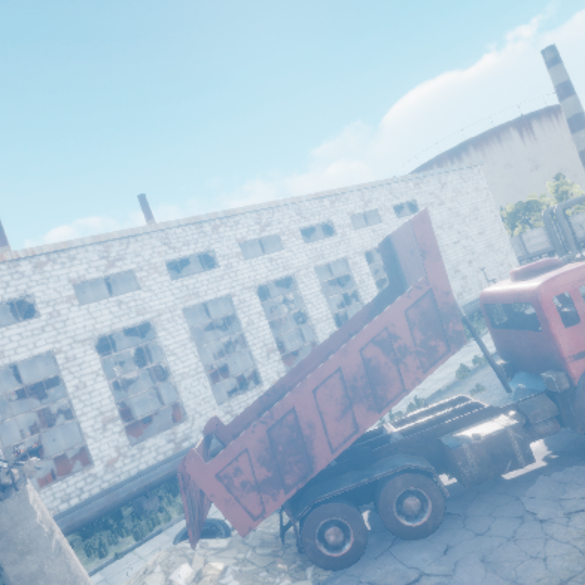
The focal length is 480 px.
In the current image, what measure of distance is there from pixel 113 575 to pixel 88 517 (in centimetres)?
326

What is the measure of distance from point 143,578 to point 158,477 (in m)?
7.50

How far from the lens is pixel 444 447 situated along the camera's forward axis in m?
9.47

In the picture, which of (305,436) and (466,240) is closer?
(305,436)

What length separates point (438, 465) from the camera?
9.67 m

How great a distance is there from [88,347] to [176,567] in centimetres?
1344

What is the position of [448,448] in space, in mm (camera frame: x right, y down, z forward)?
(2985, 3005, 9155)

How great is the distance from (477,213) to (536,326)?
3174 cm

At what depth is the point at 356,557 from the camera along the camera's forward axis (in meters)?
8.91

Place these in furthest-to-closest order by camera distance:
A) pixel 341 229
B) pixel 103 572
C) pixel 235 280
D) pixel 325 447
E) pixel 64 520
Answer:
pixel 341 229
pixel 235 280
pixel 64 520
pixel 103 572
pixel 325 447

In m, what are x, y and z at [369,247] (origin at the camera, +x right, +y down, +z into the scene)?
(5.17, -2.96, 32.19)

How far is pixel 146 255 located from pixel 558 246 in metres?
33.8

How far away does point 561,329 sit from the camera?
9.12 metres

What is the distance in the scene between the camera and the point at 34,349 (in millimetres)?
19468

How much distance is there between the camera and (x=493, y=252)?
40506mm

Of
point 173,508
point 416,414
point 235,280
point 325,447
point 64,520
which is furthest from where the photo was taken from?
point 235,280

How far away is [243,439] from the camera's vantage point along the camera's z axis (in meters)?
8.77

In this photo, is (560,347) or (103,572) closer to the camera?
(560,347)

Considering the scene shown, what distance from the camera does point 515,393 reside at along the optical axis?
10.3 meters

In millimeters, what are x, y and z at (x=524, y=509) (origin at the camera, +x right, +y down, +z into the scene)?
(4260, 4007, 8803)

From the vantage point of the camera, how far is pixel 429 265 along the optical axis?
29.6 feet

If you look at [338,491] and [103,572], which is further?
[103,572]

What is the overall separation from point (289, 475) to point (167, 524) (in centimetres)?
784
